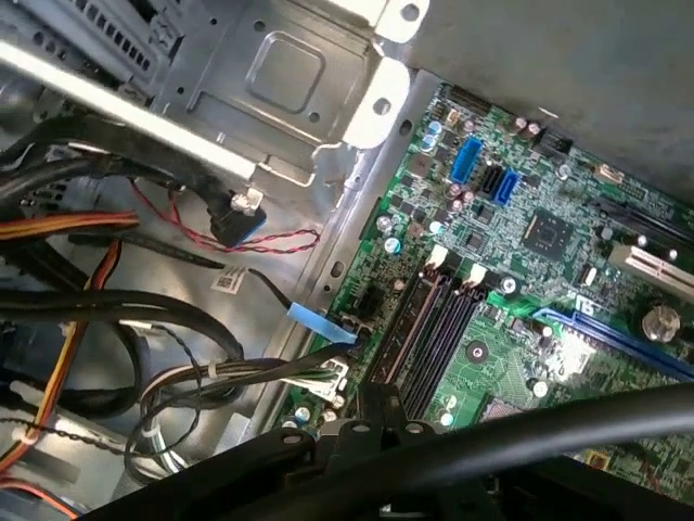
Prompt: Q: distance between point <167, 354> and the blue connectors located at <466, 160> in centimeters?
Response: 19.0 centimetres

Prompt: How much distance separates the camera from point <167, 354> in centimeters?
Response: 23.3 centimetres

Prompt: If I'm looking through this camera, how far away is the blue connectors located at <466, 160> in centimeters?
Response: 22.0 centimetres

